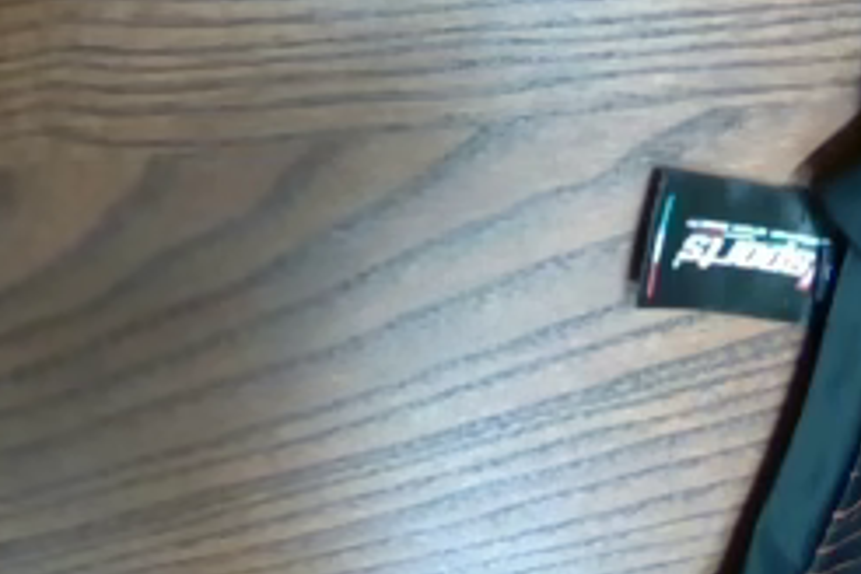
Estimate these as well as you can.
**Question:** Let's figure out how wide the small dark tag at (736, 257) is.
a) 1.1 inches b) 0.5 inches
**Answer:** a) 1.1 inches

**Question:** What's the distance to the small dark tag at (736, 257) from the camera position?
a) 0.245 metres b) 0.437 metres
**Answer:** a) 0.245 metres

